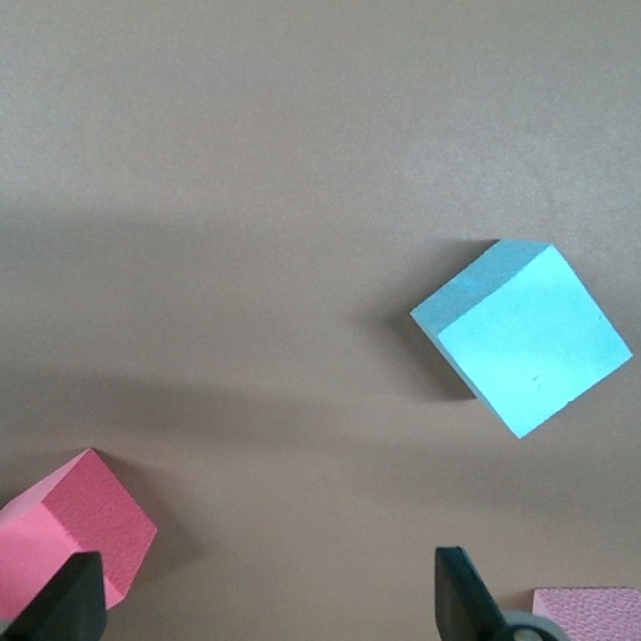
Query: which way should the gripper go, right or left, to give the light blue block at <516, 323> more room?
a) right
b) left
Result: b)
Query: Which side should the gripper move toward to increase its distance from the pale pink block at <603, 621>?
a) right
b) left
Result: b)
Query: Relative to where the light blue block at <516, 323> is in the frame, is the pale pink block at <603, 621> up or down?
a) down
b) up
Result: a)
